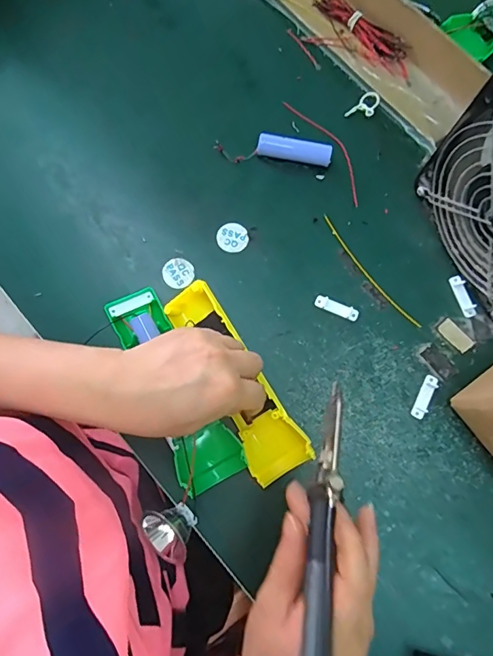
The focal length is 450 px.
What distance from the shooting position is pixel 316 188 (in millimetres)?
413

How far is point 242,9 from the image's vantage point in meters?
0.451

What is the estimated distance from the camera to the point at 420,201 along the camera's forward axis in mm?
411

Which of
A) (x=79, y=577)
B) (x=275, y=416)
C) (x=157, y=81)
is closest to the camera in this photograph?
(x=79, y=577)

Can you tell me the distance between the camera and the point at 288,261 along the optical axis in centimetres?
39.5

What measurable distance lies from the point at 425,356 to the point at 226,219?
20.8 centimetres

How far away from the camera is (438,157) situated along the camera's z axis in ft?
1.164

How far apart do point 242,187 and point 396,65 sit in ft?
0.643

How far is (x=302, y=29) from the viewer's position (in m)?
0.447

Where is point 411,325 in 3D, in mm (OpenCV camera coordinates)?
(141, -2, 386)

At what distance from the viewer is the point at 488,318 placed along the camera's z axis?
0.387m

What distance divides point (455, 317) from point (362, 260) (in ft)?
0.305

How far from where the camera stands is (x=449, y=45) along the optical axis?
41.4 centimetres

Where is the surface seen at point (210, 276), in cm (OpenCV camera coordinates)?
(-3.2, -4.5, 39.2)

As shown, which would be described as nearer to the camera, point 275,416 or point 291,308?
point 275,416

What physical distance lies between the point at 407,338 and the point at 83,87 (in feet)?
1.260

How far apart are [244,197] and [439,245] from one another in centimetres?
18.0

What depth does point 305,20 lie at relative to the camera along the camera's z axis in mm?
449

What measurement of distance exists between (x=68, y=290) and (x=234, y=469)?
0.207 m

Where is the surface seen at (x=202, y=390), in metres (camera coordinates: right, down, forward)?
(-0.027, 0.038, 0.275)

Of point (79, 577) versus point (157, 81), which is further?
point (157, 81)

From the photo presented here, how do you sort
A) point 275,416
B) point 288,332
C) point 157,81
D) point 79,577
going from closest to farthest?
point 79,577 < point 275,416 < point 288,332 < point 157,81
